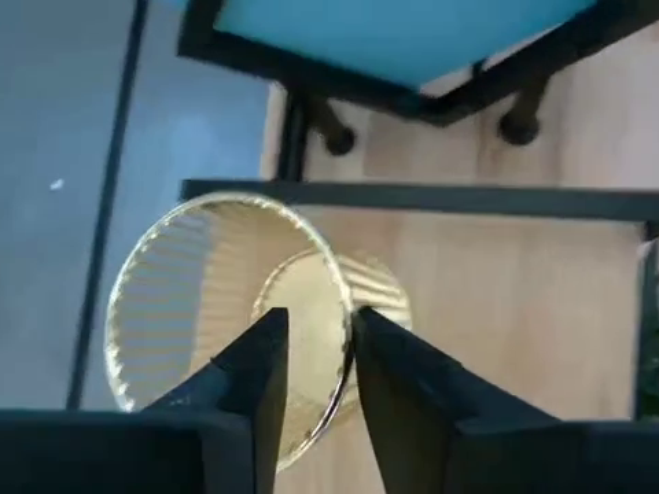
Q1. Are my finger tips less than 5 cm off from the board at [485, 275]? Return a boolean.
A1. false

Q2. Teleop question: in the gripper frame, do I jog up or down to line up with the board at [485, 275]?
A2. down

